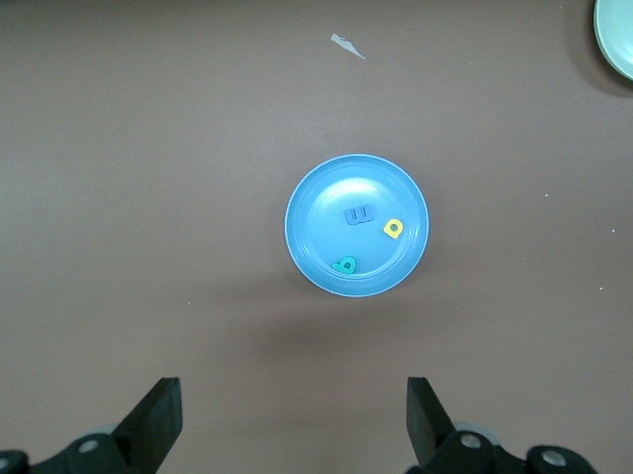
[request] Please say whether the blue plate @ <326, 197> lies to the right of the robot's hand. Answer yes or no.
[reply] Yes.
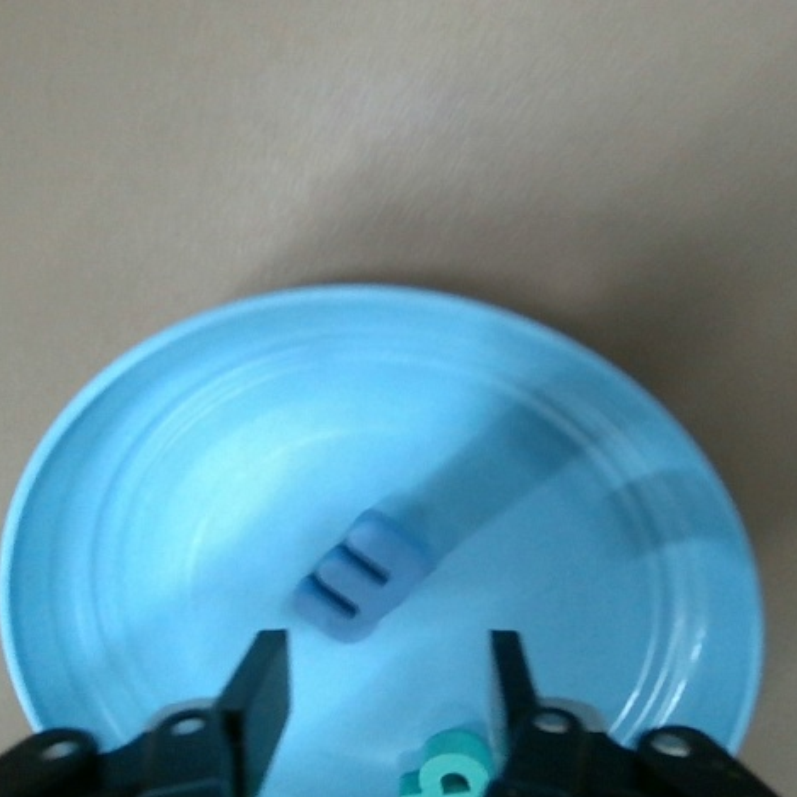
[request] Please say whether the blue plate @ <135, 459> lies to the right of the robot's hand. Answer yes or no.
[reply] No.
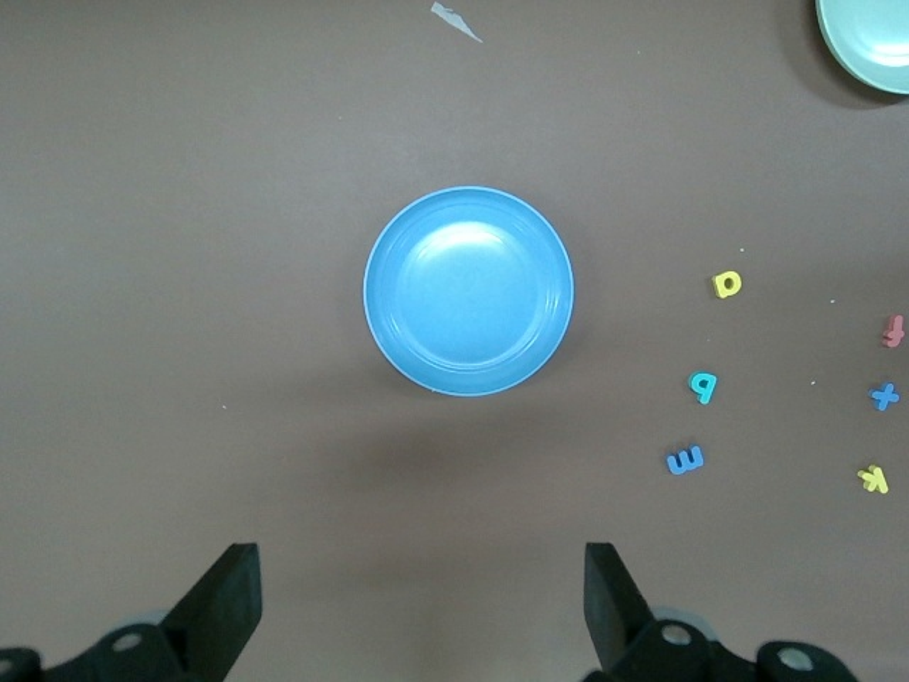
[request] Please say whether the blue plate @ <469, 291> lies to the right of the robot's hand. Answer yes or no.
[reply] Yes.
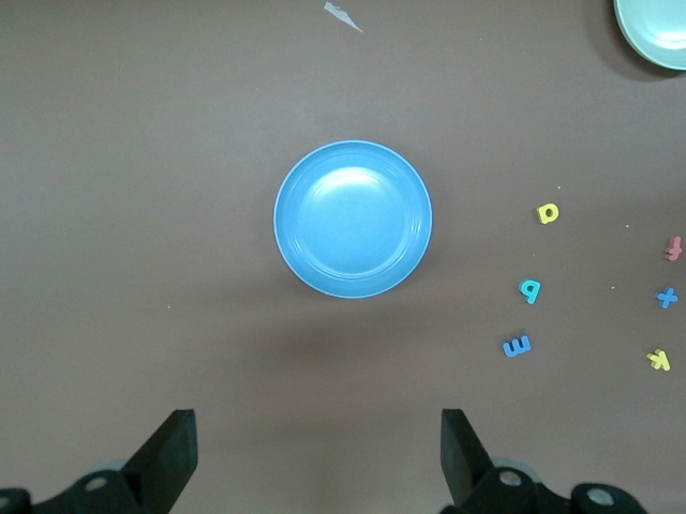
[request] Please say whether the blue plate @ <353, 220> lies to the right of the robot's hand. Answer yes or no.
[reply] Yes.
